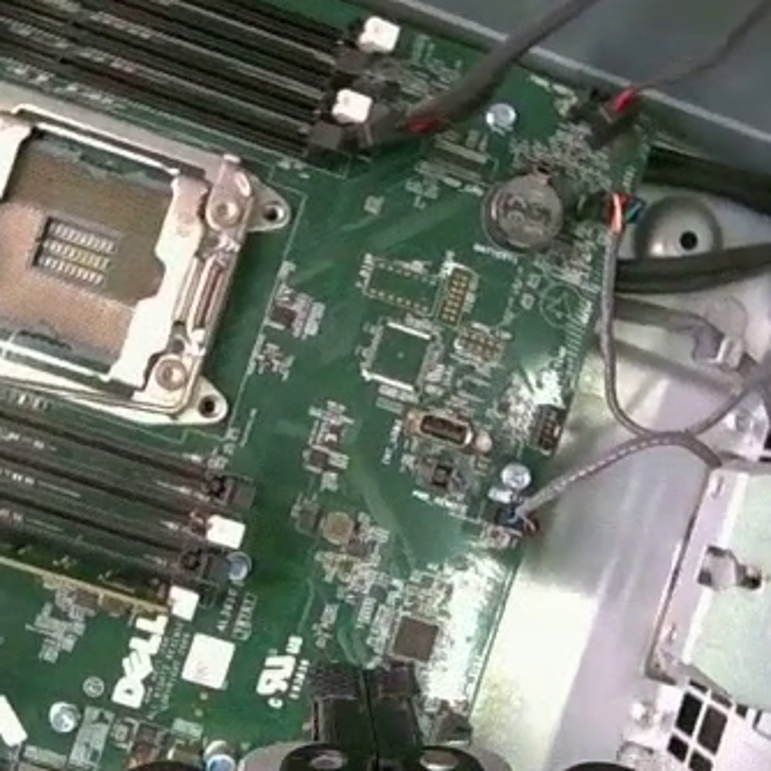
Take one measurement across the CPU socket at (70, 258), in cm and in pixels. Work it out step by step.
Actual span ≈ 7.5 cm
Edges: (30, 383), (115, 120)
Apparent span = √((115 − 30)² + (383 − 120)²) = 276 px
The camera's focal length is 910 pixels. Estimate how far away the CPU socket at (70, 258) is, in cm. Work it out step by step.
Depth = focal length × actual span ÷ apparent span = 910 × 7.5 ÷ 276 = 24.7 cm
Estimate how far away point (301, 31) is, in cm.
24.8
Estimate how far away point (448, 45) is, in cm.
25.7
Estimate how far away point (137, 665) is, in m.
0.250
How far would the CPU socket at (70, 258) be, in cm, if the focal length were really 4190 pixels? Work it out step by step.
Depth = focal length × actual span ÷ apparent span = 4190 × 7.5 ÷ 276 = 113.9 cm
